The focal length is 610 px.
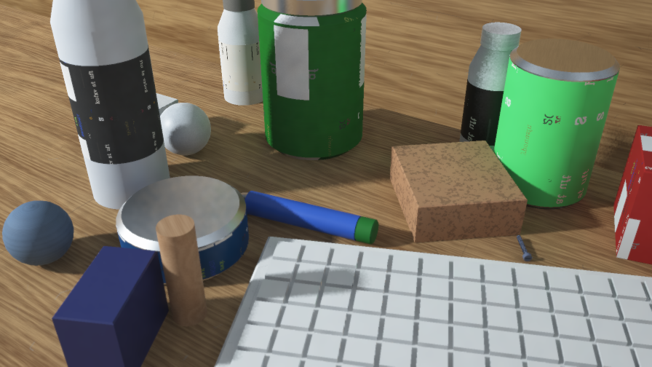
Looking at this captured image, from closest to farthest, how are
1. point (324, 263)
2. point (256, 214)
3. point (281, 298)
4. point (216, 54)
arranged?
point (281, 298) → point (324, 263) → point (256, 214) → point (216, 54)

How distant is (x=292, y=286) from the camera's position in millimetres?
367

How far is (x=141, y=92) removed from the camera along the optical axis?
0.43 meters

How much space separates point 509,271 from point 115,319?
0.754ft

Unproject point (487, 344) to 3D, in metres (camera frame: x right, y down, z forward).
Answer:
(0.087, 0.087, 0.332)

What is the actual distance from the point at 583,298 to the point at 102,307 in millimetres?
270

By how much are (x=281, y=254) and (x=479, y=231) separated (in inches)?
5.57

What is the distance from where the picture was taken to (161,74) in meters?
0.69

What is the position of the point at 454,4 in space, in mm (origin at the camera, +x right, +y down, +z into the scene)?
(189, -264, 902)

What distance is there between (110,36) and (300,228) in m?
0.18

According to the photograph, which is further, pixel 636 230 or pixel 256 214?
pixel 256 214

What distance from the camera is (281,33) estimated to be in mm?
466

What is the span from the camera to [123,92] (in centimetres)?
41.9

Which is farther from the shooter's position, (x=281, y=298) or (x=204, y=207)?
(x=204, y=207)

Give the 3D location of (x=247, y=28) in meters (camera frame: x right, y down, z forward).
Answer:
(-0.074, -0.146, 0.580)

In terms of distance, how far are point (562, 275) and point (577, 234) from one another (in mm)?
75

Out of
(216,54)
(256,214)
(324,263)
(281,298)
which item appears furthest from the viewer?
(216,54)

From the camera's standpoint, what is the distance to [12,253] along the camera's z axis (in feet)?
1.28

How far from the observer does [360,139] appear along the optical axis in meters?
0.54

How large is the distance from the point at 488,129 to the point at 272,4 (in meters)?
0.20

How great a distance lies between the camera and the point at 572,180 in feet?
1.47

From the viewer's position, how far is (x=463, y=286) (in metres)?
0.37

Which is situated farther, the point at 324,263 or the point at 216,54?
the point at 216,54
